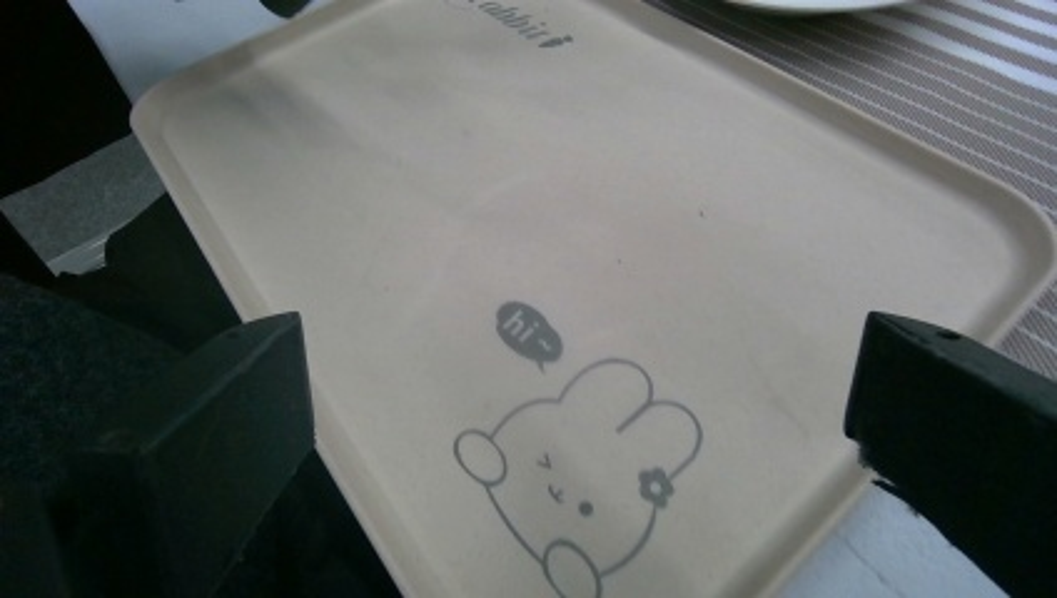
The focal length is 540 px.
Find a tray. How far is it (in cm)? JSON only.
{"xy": [582, 230], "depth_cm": 23.7}
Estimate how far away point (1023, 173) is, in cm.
23.6
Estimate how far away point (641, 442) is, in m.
0.18
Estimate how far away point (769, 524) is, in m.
0.17
